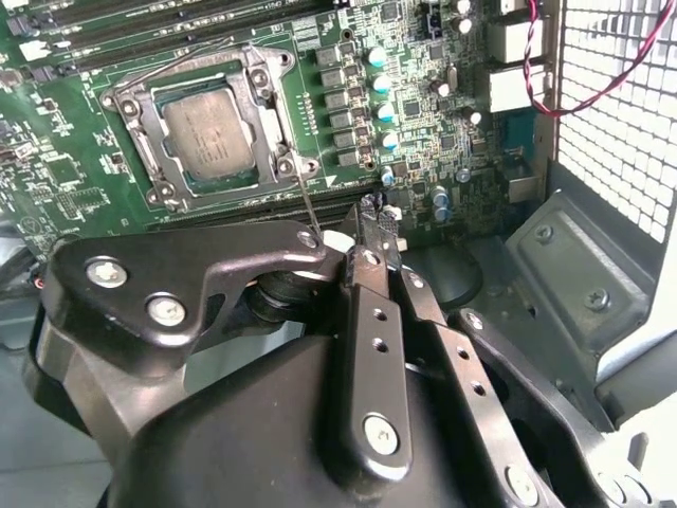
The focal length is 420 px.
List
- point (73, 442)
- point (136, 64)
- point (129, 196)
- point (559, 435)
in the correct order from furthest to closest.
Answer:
point (129, 196)
point (136, 64)
point (73, 442)
point (559, 435)

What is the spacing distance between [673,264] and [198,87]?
0.668 feet

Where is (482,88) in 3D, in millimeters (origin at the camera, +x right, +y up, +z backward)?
(68, 76, -193)

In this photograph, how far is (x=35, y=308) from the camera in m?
0.294

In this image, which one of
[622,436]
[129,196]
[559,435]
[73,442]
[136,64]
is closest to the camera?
[559,435]

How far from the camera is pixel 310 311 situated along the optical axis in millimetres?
115

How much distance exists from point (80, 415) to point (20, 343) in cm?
25.0

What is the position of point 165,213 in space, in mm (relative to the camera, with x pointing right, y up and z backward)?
(-103, 23, -250)

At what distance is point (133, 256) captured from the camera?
0.261 ft

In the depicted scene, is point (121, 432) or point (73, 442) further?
point (73, 442)

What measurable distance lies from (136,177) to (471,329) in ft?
0.678

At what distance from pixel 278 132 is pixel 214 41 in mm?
51

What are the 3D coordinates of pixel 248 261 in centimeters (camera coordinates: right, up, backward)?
(-2.0, -0.2, -9.5)

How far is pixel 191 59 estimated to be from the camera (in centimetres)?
20.3

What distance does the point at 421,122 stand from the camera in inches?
8.61

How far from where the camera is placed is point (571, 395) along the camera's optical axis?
13.9cm

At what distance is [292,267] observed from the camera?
0.106 meters

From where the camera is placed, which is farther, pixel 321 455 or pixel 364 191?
pixel 364 191

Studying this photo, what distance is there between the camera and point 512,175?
8.39 inches

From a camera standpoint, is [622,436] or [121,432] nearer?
[121,432]

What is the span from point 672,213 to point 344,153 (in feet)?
0.481

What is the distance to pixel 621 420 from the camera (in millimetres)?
116

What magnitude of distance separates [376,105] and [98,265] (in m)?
0.172
